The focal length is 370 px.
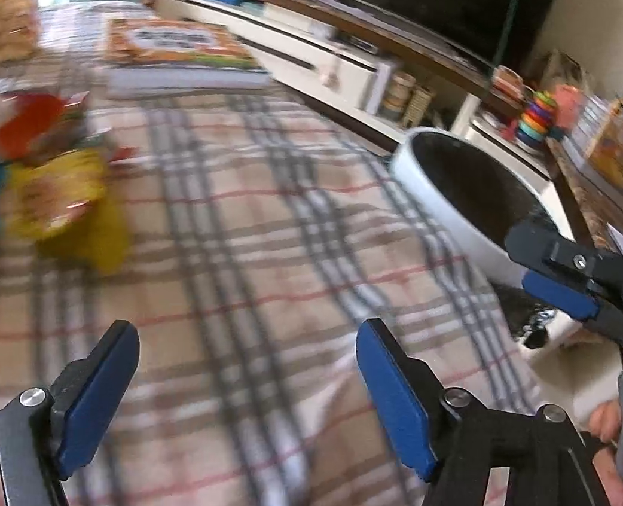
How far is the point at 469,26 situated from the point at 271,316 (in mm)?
1494

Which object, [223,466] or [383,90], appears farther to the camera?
[383,90]

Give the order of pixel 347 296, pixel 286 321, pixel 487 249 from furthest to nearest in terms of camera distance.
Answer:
1. pixel 487 249
2. pixel 347 296
3. pixel 286 321

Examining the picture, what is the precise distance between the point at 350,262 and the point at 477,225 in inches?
10.41

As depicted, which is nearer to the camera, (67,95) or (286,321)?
(286,321)

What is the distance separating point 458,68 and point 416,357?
136.1 cm

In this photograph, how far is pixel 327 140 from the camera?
30.6 centimetres

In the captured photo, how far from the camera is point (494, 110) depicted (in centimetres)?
124.5

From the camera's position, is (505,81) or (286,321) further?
(505,81)

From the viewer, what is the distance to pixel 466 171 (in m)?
0.400

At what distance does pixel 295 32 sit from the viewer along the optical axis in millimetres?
1313

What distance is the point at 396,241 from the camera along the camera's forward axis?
24.4 centimetres

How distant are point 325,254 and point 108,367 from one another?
0.530ft

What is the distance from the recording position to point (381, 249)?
242 mm

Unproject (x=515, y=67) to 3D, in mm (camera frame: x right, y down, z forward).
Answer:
(851, -700, 1175)

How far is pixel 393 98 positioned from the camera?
1.357m

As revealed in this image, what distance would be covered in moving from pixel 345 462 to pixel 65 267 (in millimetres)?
165

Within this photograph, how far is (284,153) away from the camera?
0.262 m

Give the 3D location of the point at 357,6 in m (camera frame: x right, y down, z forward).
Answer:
(0.243, -1.034, 1.321)

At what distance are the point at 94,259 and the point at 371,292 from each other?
6.03 inches

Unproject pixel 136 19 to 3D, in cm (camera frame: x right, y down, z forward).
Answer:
(-20.7, -29.2, 35.3)

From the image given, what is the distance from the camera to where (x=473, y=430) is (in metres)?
0.070

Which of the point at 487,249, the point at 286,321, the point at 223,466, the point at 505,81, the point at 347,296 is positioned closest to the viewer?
the point at 223,466
